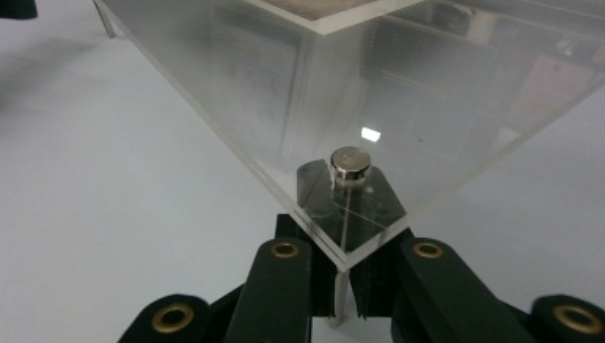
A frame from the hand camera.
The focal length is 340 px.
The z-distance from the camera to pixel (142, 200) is 6.7in.
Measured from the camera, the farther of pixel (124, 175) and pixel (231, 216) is pixel (124, 175).
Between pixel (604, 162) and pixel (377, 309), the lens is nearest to pixel (377, 309).
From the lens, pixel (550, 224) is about 5.0in away.
